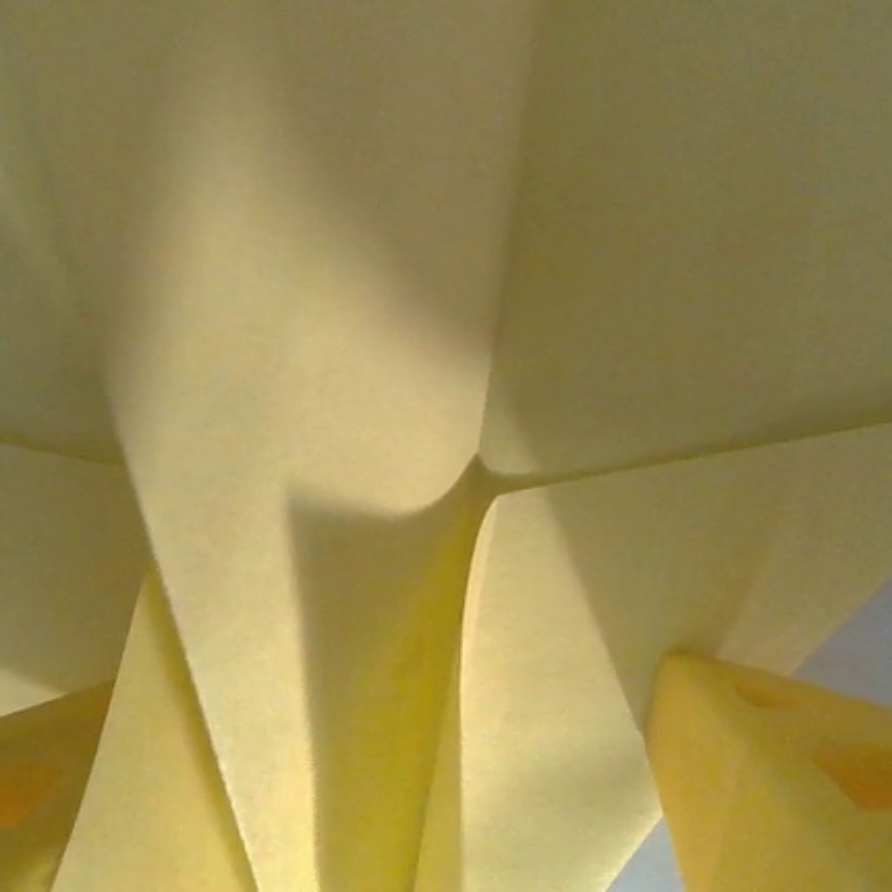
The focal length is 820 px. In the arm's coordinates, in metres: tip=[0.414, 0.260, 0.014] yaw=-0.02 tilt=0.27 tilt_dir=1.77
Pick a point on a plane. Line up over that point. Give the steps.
Plane: at (370, 270)
Spot straight below the gripper: (428, 705)
Error right in the picture ≈ -0.004 m
Error up in the picture ≈ 0.049 m
Picture right, in the arm's axes = (cos(yaw), sin(yaw)) = (cos(-0.02), sin(-0.02)) = (1.000, -0.020)
Picture up, in the arm's axes = (-sin(yaw), cos(yaw)) = (0.020, 1.000)
Move = error right * picture right + error up * picture up = -0.004 * (1.000, -0.020) + 0.049 * (0.020, 1.000) = (-0.003, 0.049) m
Target = tip + move = (0.414, 0.260) + (-0.003, 0.049) = (0.411, 0.309) m
Length of the move = sqrt((-0.003)^2 + 0.049^2) = 0.049 m
Lined up already (within 0.02 m)? 0.049 >= 0.02, so no
